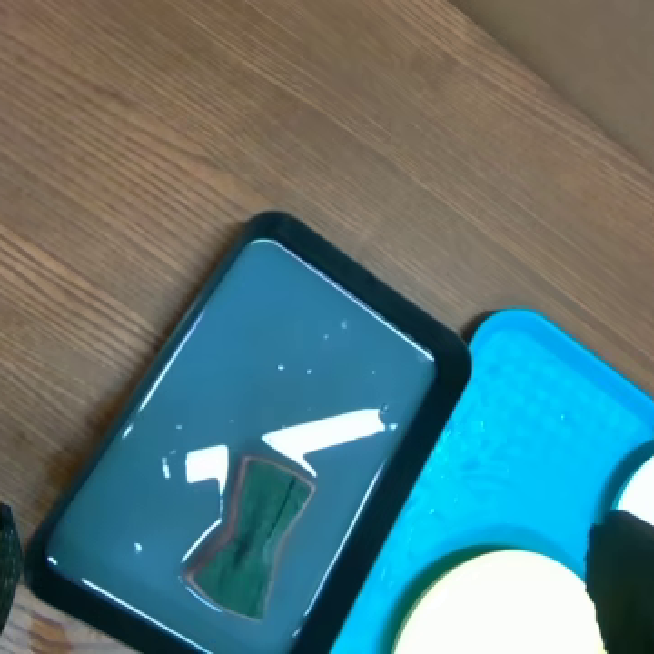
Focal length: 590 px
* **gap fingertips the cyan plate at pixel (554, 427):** 425 millimetres
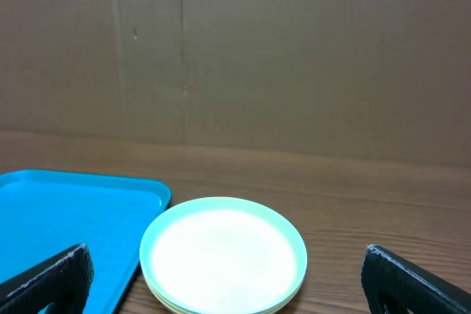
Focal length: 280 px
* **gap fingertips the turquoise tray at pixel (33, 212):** 414 millimetres
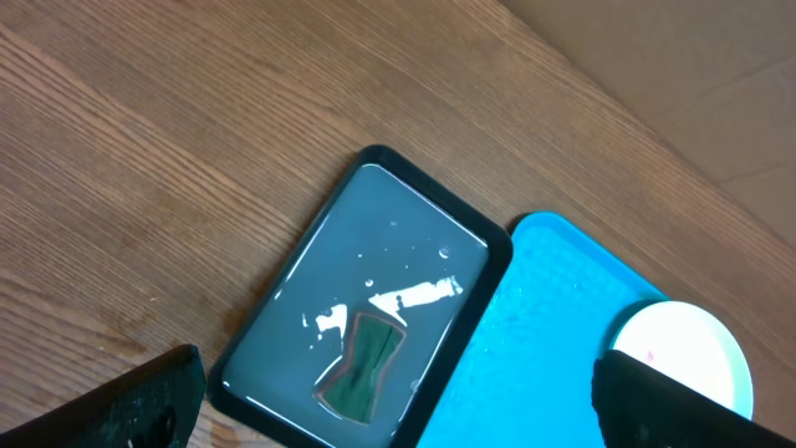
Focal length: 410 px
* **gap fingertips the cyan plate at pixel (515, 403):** 387 millimetres
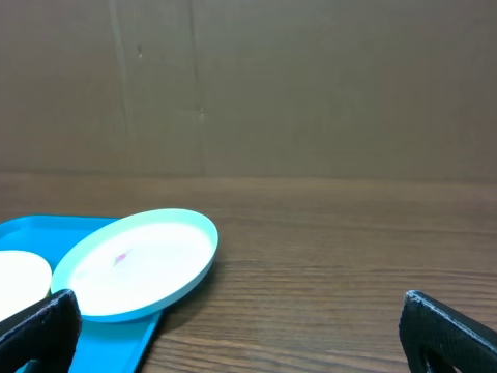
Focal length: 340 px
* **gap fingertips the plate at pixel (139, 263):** 333 millimetres
